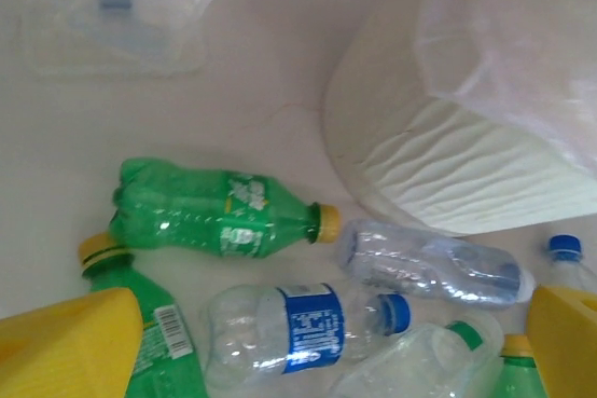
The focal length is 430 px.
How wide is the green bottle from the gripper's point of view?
Roughly 5.7 centimeters.
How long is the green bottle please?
Roughly 16.0 centimeters.
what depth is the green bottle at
Roughly 27.8 centimeters.
